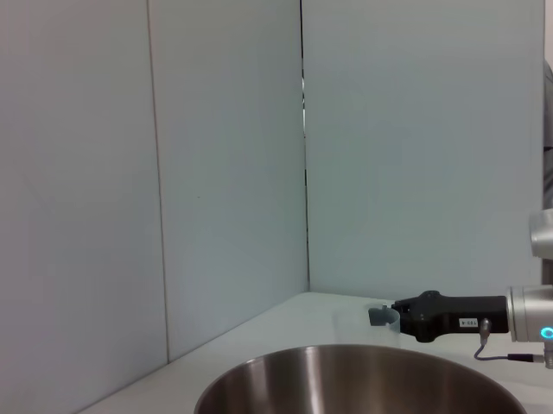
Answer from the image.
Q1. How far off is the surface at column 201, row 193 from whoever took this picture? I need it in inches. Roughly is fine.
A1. Around 28 inches

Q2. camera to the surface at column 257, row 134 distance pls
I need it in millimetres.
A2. Around 836 millimetres

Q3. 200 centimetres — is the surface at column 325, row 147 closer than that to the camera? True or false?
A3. True

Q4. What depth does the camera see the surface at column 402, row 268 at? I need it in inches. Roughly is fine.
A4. Around 36 inches

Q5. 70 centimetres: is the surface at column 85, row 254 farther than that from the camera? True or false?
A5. False

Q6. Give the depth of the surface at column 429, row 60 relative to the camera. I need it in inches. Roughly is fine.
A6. Around 34 inches

